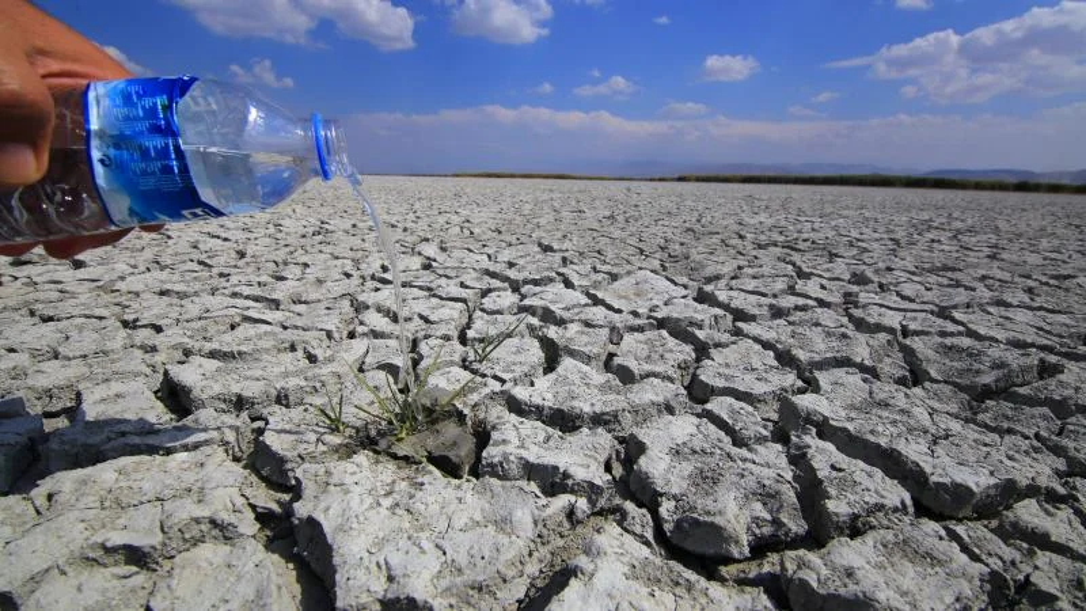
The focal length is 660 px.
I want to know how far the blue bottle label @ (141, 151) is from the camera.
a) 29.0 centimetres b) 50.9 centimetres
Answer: a)
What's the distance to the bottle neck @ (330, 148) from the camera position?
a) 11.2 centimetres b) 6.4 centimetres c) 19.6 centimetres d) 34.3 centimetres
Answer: d)
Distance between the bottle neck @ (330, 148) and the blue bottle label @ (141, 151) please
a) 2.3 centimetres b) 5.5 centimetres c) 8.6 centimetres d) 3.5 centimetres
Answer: c)
